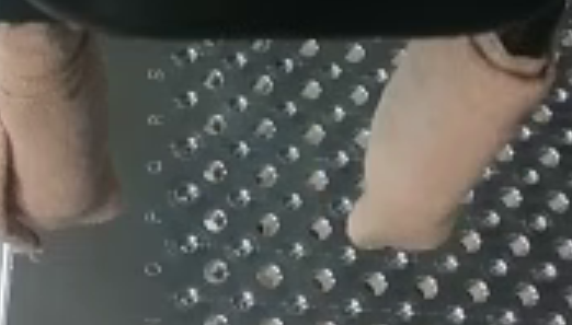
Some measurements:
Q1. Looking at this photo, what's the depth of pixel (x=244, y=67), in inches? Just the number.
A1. 15.7

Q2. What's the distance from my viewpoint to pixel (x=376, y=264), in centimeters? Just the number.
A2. 37.8

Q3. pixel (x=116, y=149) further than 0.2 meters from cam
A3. yes

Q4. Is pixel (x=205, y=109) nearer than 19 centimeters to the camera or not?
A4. no

